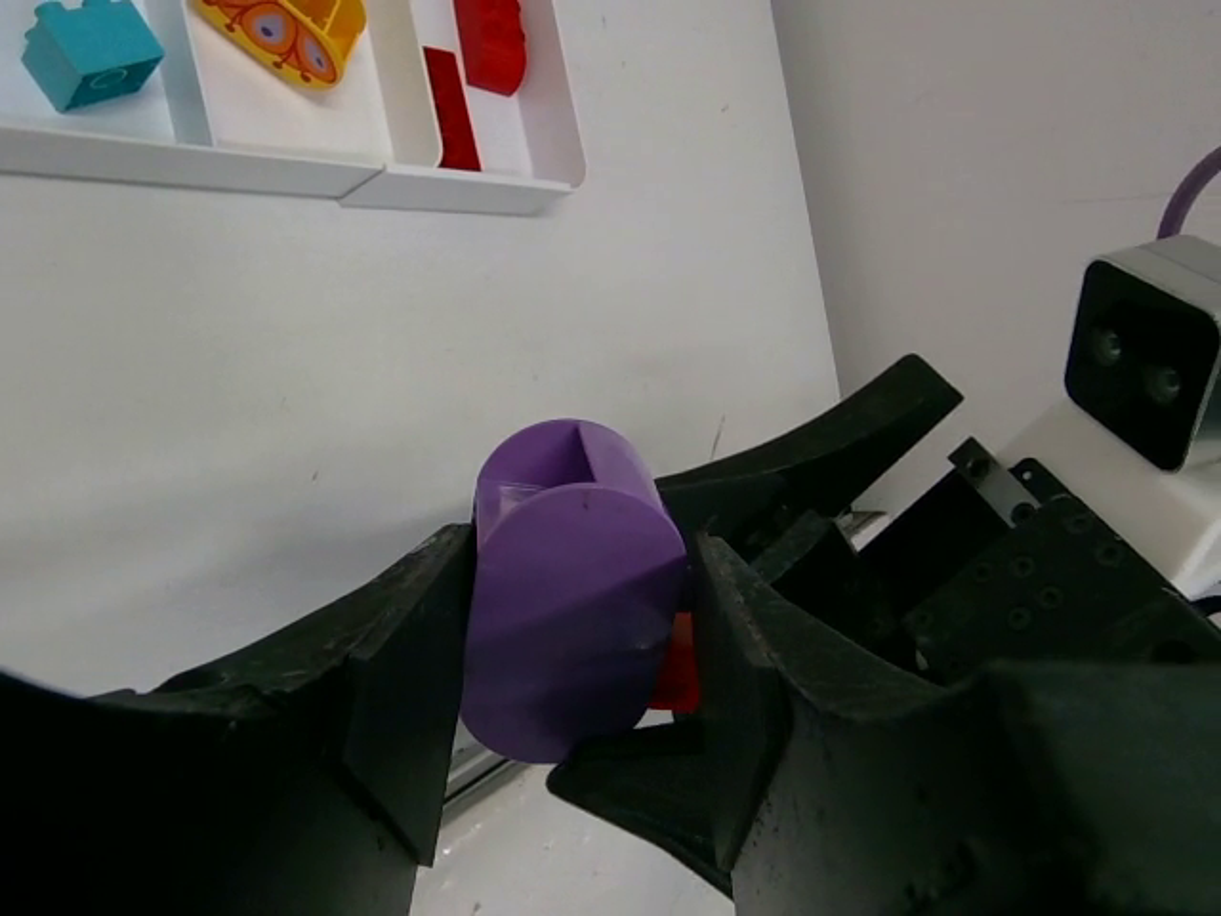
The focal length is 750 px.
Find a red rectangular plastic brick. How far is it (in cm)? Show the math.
Pixel: (493, 58)
Endpoints: (462, 47), (525, 47)
Apparent span = 525 − 462 = 63 px
Real span ≈ 3.5 cm
Distance = focal length × real span ÷ apparent span = 750 × 3.5 ÷ 63 = 41.7 cm
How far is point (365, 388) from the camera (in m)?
0.350
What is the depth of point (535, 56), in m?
0.424
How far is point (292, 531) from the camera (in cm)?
31.9
